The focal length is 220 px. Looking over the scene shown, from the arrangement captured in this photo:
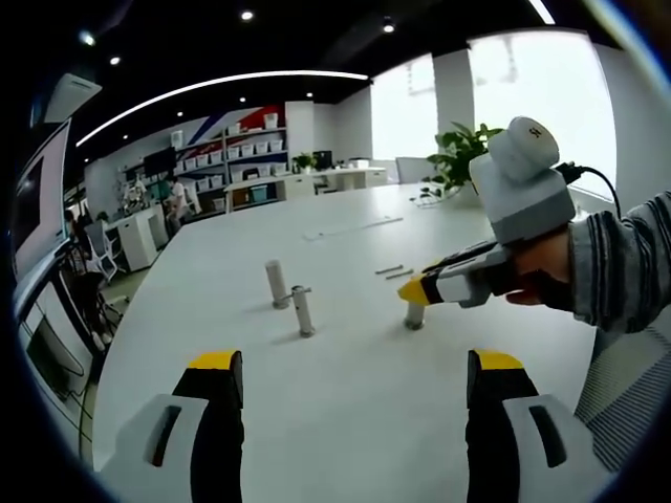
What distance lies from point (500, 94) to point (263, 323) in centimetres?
306.4

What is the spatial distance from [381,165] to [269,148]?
102.42 inches

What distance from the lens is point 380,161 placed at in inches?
163.38

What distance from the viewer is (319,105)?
16.197 ft

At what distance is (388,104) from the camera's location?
352.4 centimetres

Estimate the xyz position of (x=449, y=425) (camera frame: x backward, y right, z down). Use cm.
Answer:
(-12.8, 8.1, 13.9)

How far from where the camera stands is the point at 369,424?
0.462 ft

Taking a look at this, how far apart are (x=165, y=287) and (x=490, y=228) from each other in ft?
2.773

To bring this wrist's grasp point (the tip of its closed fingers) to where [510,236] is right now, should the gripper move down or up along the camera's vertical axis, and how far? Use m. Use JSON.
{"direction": "up", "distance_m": 0.072}

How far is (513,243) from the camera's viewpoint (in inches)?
4.66

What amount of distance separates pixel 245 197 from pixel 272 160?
109.1cm

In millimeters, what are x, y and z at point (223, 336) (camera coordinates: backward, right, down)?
(-234, -158, 101)

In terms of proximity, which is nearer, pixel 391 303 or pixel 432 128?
pixel 391 303

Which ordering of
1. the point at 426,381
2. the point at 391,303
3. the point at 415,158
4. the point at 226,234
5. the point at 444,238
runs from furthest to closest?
1. the point at 415,158
2. the point at 226,234
3. the point at 444,238
4. the point at 391,303
5. the point at 426,381

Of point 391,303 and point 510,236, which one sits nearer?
point 510,236

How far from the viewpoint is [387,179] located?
11.714ft

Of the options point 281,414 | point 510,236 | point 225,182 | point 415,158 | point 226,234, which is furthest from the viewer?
point 225,182

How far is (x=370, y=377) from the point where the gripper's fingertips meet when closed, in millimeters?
92

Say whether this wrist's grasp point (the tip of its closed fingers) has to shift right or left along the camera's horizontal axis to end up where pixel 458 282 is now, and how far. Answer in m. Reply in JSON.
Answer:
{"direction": "right", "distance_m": 0.079}

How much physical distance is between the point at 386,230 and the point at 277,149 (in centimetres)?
502.6

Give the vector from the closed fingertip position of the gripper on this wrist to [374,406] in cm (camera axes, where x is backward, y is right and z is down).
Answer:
(-4.2, 1.8, 6.9)

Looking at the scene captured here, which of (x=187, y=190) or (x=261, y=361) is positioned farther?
(x=187, y=190)

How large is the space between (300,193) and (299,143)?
287.9cm

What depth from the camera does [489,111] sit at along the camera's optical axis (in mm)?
1866

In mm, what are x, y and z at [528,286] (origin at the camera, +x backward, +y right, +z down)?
(-123, 132, 22)

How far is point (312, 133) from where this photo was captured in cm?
499.3

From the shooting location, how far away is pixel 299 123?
475.0 cm
